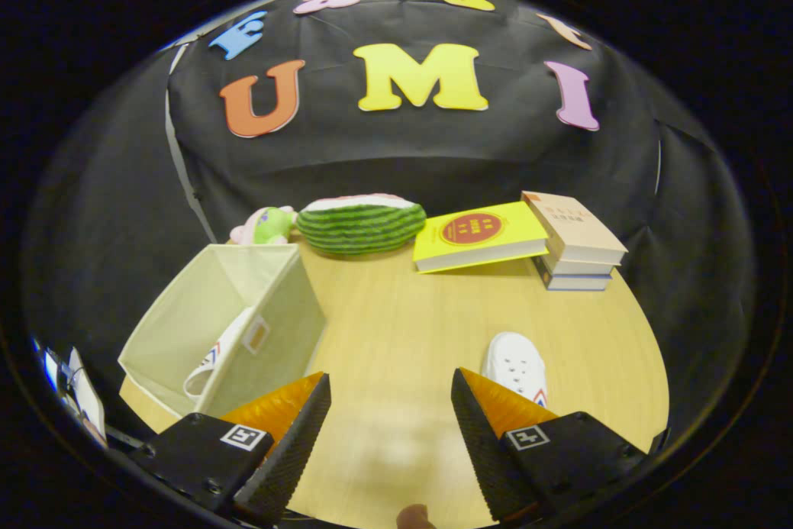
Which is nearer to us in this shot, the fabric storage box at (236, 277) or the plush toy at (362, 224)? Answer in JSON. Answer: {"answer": "fabric storage box"}
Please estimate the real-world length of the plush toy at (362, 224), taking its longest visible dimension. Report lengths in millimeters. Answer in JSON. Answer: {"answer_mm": 282}
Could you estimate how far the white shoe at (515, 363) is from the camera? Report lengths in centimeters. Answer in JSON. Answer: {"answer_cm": 26.8}
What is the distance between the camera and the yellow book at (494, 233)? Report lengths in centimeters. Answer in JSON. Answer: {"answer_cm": 45.1}
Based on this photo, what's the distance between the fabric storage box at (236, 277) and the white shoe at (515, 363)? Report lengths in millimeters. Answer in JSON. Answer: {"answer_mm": 467}
